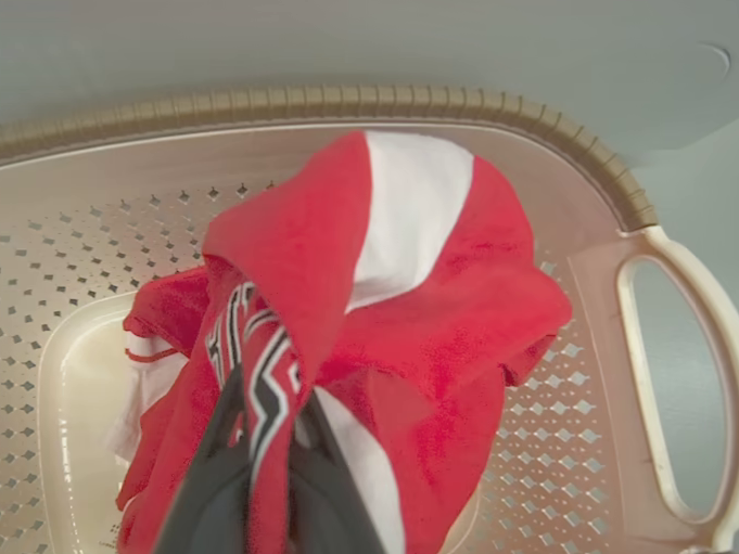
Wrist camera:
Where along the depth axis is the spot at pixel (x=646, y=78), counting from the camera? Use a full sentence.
The range from the camera to the spot at pixel (x=646, y=78) is 310mm.
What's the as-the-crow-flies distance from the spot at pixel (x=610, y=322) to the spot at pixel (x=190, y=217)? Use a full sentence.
The distance separating the spot at pixel (x=610, y=322) and the spot at pixel (x=190, y=217) is roughly 183mm.
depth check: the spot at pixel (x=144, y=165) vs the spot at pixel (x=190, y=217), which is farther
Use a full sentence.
Out of the spot at pixel (x=144, y=165) and the spot at pixel (x=190, y=217), the one further from the camera is the spot at pixel (x=190, y=217).
